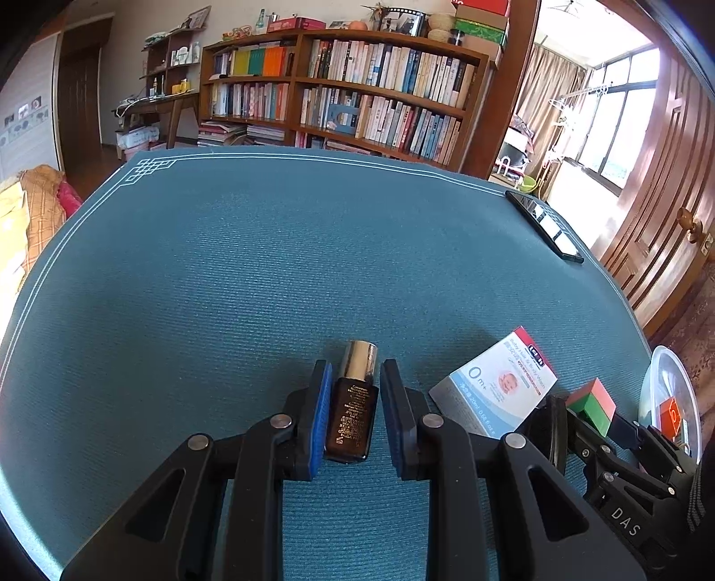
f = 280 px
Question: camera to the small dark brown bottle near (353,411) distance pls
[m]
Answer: Roughly 0.111 m

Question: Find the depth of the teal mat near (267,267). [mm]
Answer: Roughly 179 mm

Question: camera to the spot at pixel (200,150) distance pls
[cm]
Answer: Roughly 30.9 cm

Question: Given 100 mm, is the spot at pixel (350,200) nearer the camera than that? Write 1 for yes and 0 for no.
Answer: 0

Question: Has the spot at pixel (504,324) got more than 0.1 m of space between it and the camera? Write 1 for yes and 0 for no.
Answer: 1

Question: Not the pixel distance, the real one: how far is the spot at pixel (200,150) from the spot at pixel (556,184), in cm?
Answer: Roughly 462.5 cm

